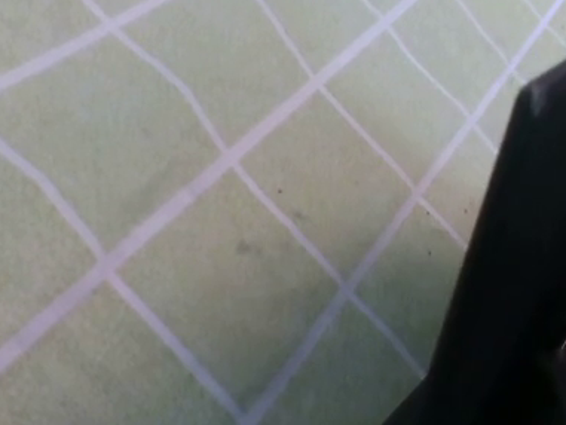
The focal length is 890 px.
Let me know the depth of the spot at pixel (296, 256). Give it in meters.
0.195m

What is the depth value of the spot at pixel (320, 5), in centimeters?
24.9cm

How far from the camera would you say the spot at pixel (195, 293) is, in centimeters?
17.2cm

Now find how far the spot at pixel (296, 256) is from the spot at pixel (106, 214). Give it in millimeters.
47mm

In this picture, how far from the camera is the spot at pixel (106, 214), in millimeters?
166mm

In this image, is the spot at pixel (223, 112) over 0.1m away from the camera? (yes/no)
yes

